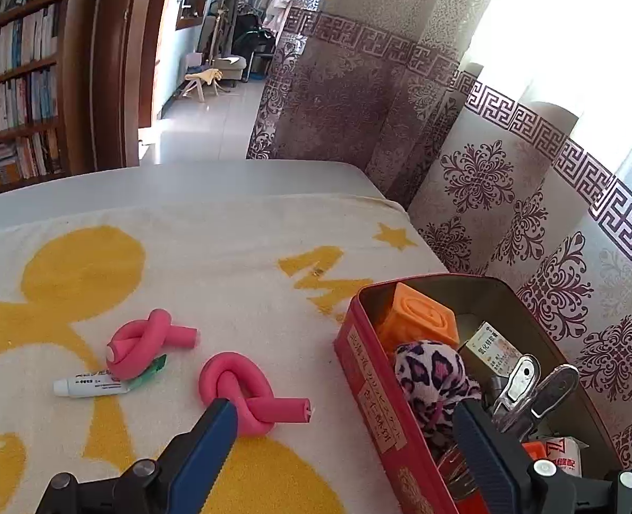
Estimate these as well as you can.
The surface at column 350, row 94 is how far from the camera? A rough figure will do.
46 centimetres

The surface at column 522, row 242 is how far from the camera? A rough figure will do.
36 centimetres

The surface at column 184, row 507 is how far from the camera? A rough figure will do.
6 centimetres

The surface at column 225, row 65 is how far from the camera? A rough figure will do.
303 centimetres

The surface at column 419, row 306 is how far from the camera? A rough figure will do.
22 centimetres

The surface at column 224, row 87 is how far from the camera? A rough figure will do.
322 centimetres

